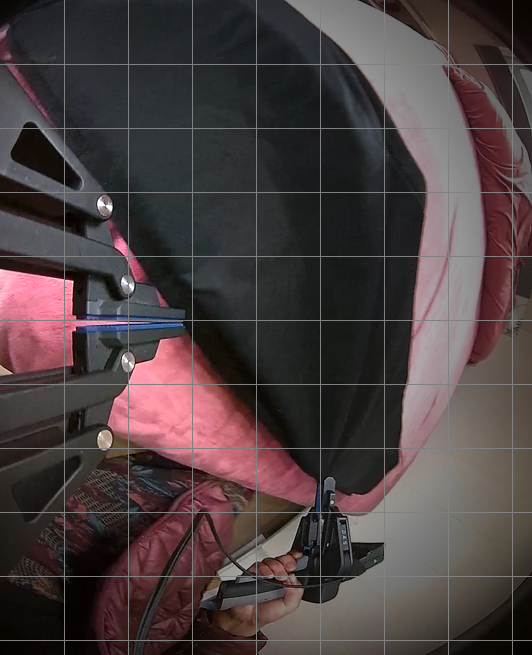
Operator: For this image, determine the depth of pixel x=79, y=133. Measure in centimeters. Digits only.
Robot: 7.3
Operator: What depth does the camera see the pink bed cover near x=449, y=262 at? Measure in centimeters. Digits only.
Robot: 35.7
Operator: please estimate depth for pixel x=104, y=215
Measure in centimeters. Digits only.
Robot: 6.3
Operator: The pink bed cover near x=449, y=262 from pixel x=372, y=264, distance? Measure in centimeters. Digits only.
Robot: 36.7
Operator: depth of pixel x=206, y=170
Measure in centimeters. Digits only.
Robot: 10.6
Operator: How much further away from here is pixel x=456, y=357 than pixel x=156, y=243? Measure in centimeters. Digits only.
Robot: 55.2
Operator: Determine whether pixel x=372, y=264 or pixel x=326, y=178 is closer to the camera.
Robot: pixel x=326, y=178
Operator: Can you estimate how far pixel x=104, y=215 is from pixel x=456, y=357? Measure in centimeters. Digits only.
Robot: 99.9
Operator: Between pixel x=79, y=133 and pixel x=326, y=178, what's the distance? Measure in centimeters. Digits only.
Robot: 13.6
